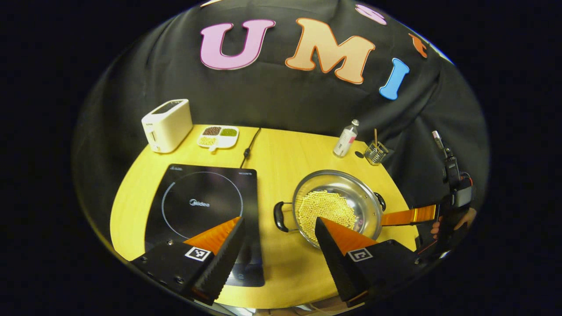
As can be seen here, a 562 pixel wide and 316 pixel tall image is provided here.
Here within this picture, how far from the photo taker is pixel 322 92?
499 mm

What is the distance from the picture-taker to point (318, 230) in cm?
13.1

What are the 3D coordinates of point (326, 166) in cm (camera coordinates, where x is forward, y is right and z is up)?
(50.5, 16.4, -2.1)

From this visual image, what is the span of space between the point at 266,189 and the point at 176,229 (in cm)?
26.4

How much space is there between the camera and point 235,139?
0.518 metres

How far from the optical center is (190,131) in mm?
523

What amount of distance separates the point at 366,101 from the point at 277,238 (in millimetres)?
700

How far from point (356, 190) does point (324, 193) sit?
97 millimetres

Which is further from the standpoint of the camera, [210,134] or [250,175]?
[210,134]

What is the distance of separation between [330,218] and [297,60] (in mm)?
596

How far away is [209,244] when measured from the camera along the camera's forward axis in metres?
0.080

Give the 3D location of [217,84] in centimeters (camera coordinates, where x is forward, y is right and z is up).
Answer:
(45.0, -26.1, 35.3)

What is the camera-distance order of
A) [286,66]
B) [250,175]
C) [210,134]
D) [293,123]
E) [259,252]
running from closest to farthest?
[259,252]
[250,175]
[286,66]
[210,134]
[293,123]

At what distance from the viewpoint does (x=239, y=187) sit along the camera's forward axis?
0.315 metres

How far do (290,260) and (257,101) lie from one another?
613 millimetres

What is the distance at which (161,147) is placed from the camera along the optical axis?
365 mm

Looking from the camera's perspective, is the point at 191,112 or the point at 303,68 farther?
the point at 191,112

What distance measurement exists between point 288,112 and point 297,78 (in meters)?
0.176

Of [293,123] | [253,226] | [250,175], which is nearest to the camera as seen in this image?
[253,226]

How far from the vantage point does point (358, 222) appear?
0.306 metres

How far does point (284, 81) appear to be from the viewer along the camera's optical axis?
46.4 cm

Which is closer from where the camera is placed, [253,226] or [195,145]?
[253,226]

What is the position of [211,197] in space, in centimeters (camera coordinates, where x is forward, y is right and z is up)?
(27.4, -15.5, -9.2)
